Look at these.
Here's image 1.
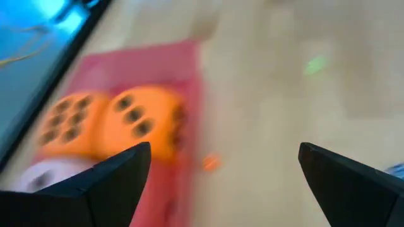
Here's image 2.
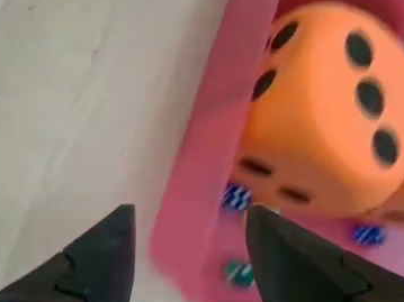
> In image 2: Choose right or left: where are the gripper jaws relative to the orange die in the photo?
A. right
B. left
B.
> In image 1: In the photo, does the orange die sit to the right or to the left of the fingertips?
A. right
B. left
B.
